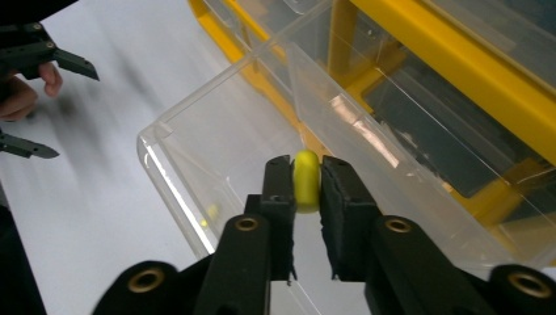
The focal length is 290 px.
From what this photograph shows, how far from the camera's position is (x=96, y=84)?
1.252 feet

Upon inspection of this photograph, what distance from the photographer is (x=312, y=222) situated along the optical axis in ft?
0.933

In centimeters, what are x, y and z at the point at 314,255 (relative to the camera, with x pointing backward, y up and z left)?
(-27.4, -9.4, -3.5)

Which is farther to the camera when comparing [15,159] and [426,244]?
[15,159]

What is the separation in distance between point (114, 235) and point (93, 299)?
6.3 centimetres

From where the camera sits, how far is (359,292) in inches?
10.16

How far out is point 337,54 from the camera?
0.519ft

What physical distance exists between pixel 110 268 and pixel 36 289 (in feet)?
0.454

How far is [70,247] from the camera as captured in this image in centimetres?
30.7

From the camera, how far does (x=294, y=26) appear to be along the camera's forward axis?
12.1 cm

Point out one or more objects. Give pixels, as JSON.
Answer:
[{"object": "yellow earplug", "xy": [304, 190]}]

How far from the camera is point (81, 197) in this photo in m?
0.326

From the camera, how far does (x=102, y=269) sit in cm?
29.4

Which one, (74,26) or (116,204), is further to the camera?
(74,26)

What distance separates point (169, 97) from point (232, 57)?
96mm

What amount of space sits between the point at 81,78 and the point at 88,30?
86mm

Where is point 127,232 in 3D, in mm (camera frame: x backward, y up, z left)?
(-305, -81, 161)

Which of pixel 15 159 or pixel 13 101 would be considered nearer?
pixel 13 101
